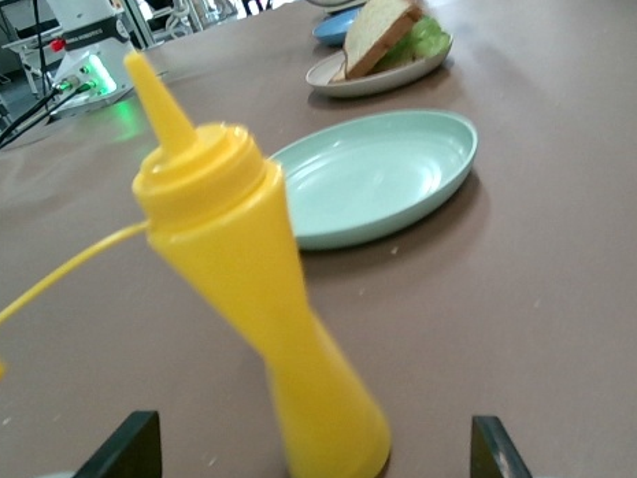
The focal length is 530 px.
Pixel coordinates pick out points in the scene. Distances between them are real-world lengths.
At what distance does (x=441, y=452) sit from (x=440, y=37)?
55.1cm

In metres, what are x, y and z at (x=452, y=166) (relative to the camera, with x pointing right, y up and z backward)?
(0.103, 0.056, -0.400)

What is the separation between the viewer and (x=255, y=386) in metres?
0.282

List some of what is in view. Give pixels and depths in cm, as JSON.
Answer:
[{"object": "yellow squeeze bottle", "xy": [256, 297], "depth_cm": 12.6}]

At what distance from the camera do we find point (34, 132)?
107.9 cm

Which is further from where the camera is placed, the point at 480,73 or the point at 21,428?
the point at 480,73

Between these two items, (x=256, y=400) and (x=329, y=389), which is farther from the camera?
(x=256, y=400)

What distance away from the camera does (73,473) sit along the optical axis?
273 mm

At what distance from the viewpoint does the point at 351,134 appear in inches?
19.70

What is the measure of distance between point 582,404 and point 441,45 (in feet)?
1.681

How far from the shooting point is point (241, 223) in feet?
0.370

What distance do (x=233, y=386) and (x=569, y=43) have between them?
1.770 feet

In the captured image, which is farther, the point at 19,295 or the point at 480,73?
the point at 480,73

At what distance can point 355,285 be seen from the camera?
1.076 feet

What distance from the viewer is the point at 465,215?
1.163ft

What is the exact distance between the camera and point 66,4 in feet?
3.586

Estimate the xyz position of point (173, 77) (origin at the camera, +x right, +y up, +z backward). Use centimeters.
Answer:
(-30.6, 34.3, -114.0)

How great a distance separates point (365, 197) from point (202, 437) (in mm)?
217
